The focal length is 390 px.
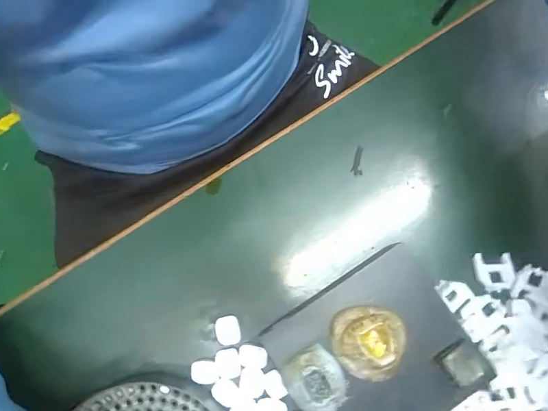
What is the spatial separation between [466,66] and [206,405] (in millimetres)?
333

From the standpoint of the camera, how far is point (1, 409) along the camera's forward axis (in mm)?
190

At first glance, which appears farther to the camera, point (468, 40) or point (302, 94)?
point (302, 94)

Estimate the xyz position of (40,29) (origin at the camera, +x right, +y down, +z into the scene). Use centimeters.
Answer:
(-15.1, -11.4, 24.3)

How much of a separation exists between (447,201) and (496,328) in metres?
0.149

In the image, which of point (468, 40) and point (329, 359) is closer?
point (329, 359)

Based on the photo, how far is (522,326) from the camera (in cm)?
24.4

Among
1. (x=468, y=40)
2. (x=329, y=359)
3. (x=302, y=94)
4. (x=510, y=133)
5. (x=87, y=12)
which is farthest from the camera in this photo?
(x=302, y=94)

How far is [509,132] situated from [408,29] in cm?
119.5

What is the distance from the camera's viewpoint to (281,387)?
233 millimetres

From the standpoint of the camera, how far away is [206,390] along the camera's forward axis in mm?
233

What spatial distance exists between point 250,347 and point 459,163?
0.253 metres

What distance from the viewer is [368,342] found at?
219 millimetres

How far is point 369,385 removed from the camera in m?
0.222

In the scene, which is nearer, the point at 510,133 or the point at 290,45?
the point at 510,133

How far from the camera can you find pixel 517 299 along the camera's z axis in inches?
10.03

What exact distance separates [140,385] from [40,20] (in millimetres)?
234

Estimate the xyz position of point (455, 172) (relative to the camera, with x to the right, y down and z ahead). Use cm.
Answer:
(16.6, -3.0, 36.2)

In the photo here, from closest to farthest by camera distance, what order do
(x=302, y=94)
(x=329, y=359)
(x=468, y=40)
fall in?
(x=329, y=359) → (x=468, y=40) → (x=302, y=94)

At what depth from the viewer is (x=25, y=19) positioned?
23.1 cm

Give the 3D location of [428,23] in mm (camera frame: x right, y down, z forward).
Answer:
(501, -592, 1277)

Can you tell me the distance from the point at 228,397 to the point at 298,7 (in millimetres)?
396

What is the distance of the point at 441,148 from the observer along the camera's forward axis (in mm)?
374
